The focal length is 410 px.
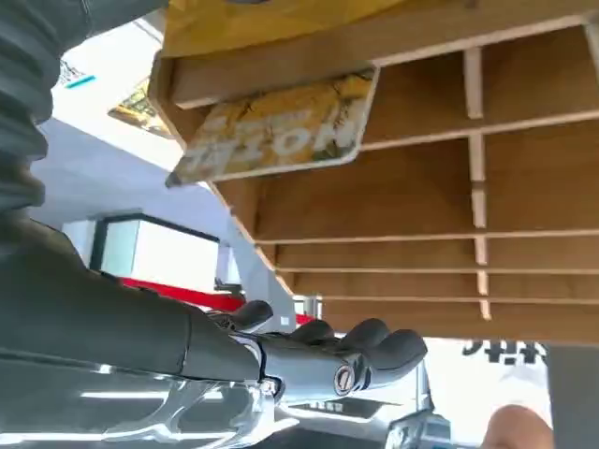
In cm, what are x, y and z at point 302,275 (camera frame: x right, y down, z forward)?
(0.2, 2.9, 22.7)

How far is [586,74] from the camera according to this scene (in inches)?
4.16

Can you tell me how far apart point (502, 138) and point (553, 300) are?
79 mm

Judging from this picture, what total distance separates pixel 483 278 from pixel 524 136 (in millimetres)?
63

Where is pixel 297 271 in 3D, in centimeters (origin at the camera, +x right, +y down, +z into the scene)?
(-0.1, 2.4, 20.8)

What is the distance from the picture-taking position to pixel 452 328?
217 millimetres

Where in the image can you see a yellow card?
(278,125)

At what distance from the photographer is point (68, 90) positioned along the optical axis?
21.8 cm

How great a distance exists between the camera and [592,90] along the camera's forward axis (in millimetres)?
103

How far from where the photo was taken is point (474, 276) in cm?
19.0

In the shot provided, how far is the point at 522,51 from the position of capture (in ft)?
0.379

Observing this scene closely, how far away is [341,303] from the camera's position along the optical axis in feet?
0.771

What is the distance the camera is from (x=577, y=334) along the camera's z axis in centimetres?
19.1

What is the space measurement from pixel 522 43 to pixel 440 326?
15.2cm

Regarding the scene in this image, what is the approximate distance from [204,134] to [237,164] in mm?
25

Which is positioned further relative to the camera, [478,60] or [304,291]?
[304,291]
